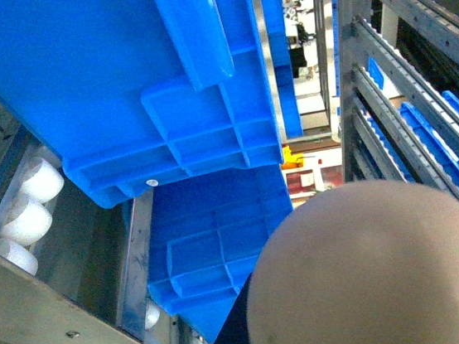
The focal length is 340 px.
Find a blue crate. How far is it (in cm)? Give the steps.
Pixel: (142, 91)
Edges: (5, 103), (272, 103)
Apparent size = 272 − 5 = 267 px
Physical size ≈ 17.0 cm
Distance from the camera = focal length × physical size / apparent size = 340 × 17.0 / 267 = 21.6 cm
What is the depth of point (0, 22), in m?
0.170
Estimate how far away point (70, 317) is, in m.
0.203
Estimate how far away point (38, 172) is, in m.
0.239
